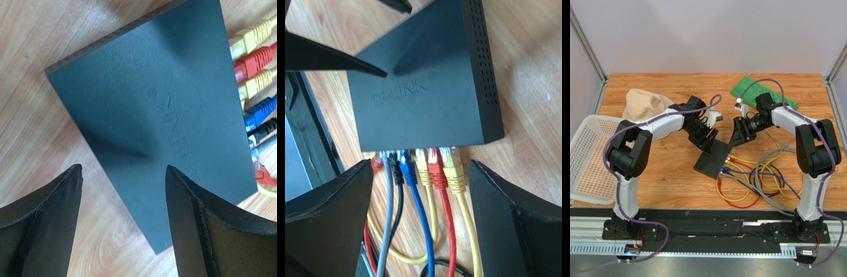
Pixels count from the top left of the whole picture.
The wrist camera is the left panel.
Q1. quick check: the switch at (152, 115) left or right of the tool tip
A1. right

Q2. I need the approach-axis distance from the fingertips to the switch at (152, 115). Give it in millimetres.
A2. 24

